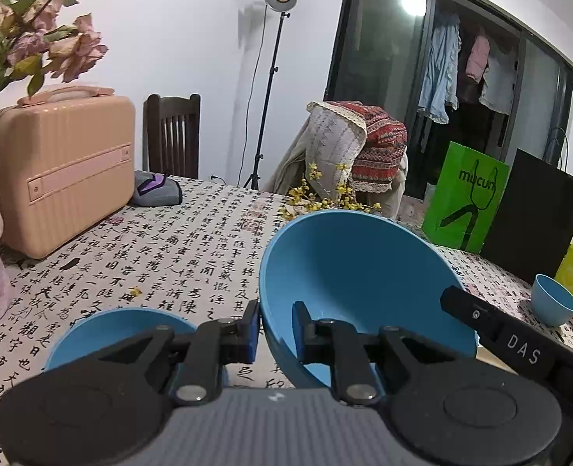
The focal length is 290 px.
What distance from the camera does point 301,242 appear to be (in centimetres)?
21.4

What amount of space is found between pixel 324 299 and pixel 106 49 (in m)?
0.357

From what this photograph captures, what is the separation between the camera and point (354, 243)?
0.771 ft

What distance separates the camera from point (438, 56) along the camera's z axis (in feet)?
7.234

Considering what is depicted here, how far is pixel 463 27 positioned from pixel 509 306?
3025 mm

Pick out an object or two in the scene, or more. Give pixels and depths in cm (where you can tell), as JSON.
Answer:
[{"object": "peach suitcase", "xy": [62, 164], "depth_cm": 34.9}, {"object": "table", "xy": [187, 257], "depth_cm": 46.9}, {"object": "small blue bowl", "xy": [553, 304]}, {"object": "green bag", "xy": [467, 195], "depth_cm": 67.4}, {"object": "large blue bowl", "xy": [358, 273], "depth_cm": 23.9}]

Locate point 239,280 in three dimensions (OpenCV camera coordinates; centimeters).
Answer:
(-7.3, 7.3, 44.7)

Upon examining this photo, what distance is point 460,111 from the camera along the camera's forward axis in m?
2.858

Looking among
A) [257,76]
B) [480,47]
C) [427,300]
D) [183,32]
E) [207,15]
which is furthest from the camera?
[480,47]

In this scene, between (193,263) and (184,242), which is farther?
(184,242)

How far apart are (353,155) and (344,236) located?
97.5 cm

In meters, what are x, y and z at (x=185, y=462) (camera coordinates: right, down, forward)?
(-0.018, 0.042, 0.038)

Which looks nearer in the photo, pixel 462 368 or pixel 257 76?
pixel 462 368

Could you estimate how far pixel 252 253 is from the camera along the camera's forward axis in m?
0.526

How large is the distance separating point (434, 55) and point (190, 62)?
8.079 feet

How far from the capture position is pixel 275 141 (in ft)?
6.345

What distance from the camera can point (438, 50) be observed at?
2.189 m

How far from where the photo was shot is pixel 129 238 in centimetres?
48.0
